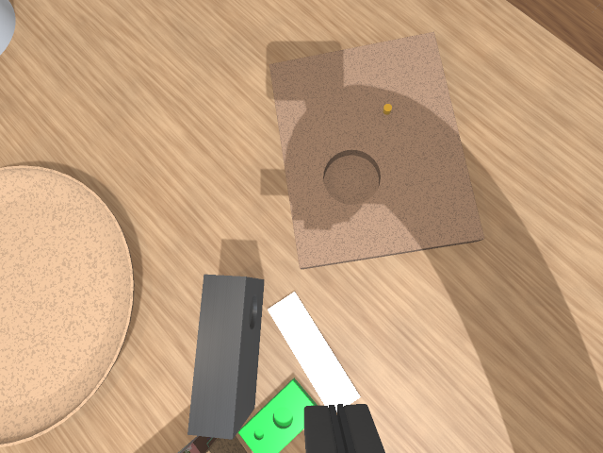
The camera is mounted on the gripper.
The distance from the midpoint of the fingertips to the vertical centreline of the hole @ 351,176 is 14.4 cm.
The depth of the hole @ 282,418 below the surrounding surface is 0.7 cm.
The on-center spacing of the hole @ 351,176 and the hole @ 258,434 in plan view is 23.4 cm.
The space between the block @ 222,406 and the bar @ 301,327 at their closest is 0.5 cm.
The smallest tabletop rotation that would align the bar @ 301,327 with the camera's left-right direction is 57 deg.
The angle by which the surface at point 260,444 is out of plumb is 89 deg.
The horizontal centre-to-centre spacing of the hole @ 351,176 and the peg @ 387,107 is 7.0 cm.
